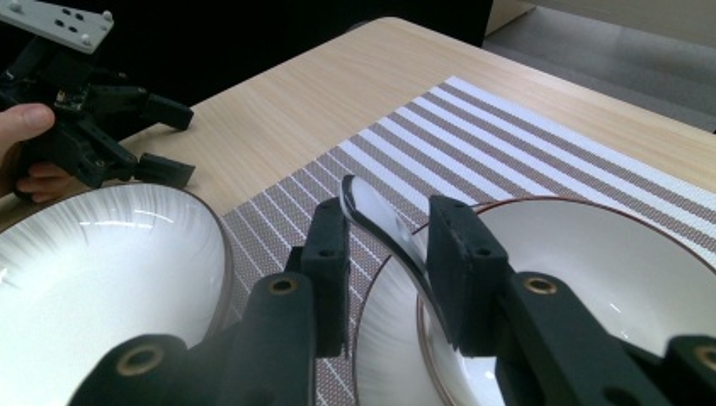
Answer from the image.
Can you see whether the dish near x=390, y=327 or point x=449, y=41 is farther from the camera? point x=449, y=41
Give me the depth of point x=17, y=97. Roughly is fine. about 24 cm
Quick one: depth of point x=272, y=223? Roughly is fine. about 27 cm
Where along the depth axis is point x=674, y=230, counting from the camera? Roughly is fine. about 23 cm
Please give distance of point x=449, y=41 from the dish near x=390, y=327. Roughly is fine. about 35 cm
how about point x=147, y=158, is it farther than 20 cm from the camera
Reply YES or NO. YES
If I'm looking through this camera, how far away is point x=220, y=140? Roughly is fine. about 35 cm
